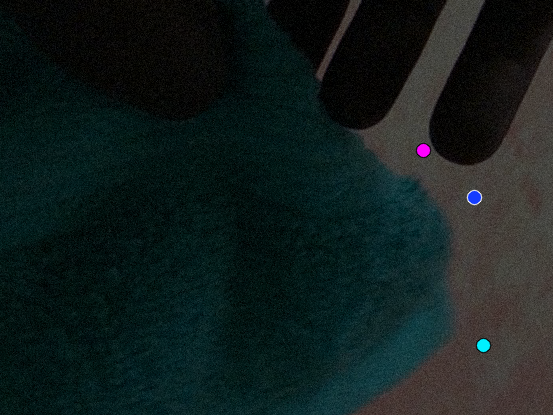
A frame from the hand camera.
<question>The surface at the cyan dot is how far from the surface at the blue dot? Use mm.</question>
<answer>about 149 mm</answer>
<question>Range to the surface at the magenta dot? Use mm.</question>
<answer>about 648 mm</answer>
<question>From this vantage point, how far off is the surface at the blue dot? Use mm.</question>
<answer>about 661 mm</answer>
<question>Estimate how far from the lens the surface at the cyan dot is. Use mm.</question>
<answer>about 640 mm</answer>
